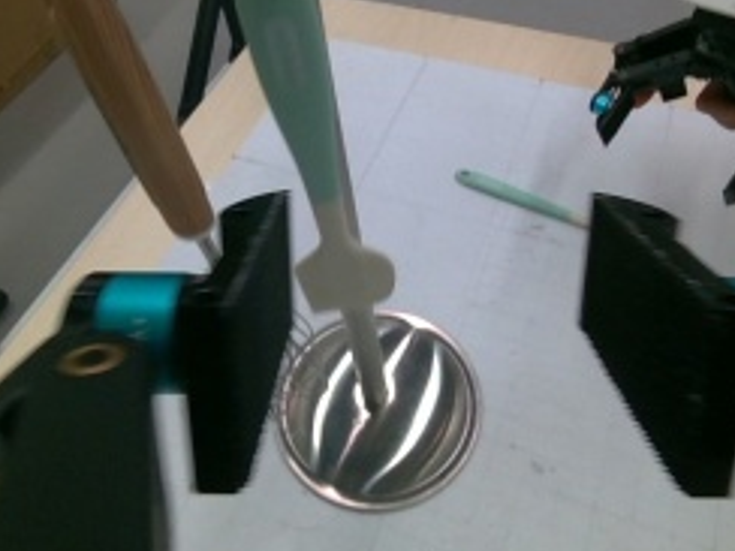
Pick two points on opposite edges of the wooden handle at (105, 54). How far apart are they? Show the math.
Real size ≈ 1.6 cm
Endpoints: (78, 68), (135, 40)
Size in pixels = √((135 − 78)² + (68 − 40)²) = 64 px
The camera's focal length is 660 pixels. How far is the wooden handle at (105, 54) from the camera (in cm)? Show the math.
Depth = focal length × real size / size in pixels = 660 × 1.6 / 64 = 16.5 cm
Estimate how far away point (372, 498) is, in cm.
42.7
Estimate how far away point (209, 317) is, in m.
0.077
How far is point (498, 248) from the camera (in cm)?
54.4
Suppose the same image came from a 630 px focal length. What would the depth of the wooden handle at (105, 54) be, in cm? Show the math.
Depth = focal length × real size / size in pixels = 630 × 1.6 / 64 = 15.8 cm
